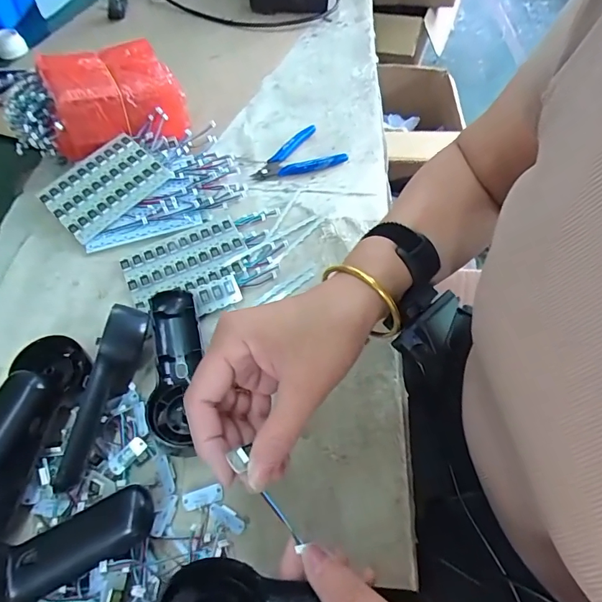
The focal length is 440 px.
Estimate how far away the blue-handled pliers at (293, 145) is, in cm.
55.3
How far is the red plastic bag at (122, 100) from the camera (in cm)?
54.1
